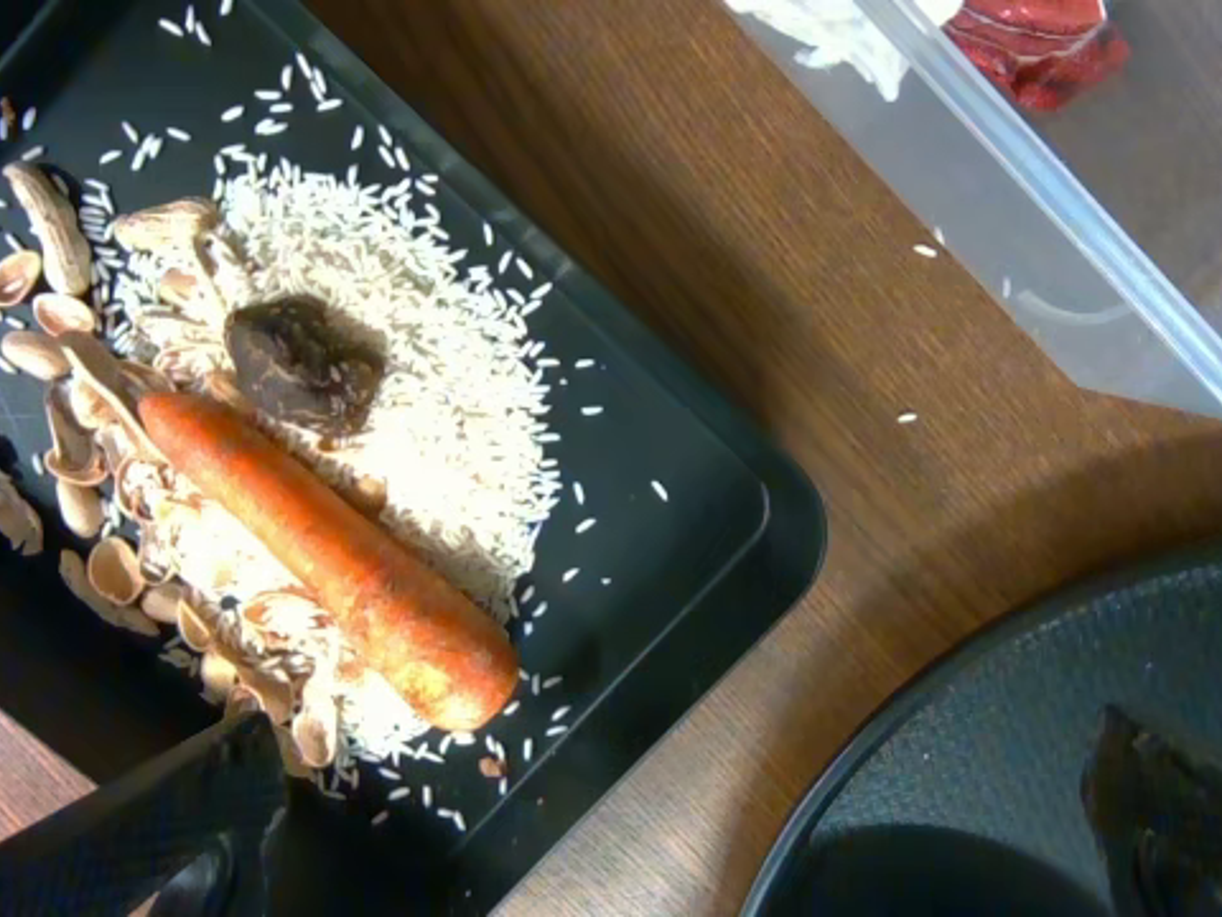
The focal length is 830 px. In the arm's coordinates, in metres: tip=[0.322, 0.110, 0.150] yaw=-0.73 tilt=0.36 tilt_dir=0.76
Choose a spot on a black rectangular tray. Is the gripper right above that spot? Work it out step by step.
Black rectangular tray: at (698, 561)
Going straight down, the gripper lands at: (674, 524)
Error right in the picture ≈ 0.007 m
Error up in the picture ≈ -0.011 m
Picture right, in the arm's axes = (cos(yaw), sin(yaw)) = (cos(-0.73), sin(-0.73)) = (0.745, -0.667)
Picture up, in the arm's axes = (-sin(yaw), cos(yaw)) = (0.667, 0.745)
Move = error right × picture right + error up × picture up = 0.007 × (0.745, -0.667) + (-0.011) × (0.667, 0.745) = (-0.002, -0.013) m
New position = tip + move = (0.322, 0.110) + (-0.002, -0.013) = (0.320, 0.097) m
Distance to move = √((-0.002)² + (-0.013)²) = 0.013 m
Lined up (within 0.02 m)? 0.013 < 0.02, so yes
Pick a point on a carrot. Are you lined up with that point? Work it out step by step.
Carrot: at (431, 645)
Going straight down, the gripper lands at: (674, 524)
Error right in the picture ≈ -0.066 m
Error up in the picture ≈ -0.028 m
Picture right, in the arm's axes = (cos(yaw), sin(yaw)) = (cos(-0.73), sin(-0.73)) = (0.745, -0.667)
Picture up, in the arm's axes = (-sin(yaw), cos(yaw)) = (0.667, 0.745)
Move = error right × picture right + error up × picture up = -0.066 × (0.745, -0.667) + (-0.028) × (0.667, 0.745) = (-0.068, 0.023) m
New position = tip + move = (0.322, 0.110) + (-0.068, 0.023) = (0.254, 0.133) m
Distance to move = √((-0.068)² + 0.023²) = 0.072 m
Lined up (within 0.02 m)? 0.072 ≥ 0.02, so no
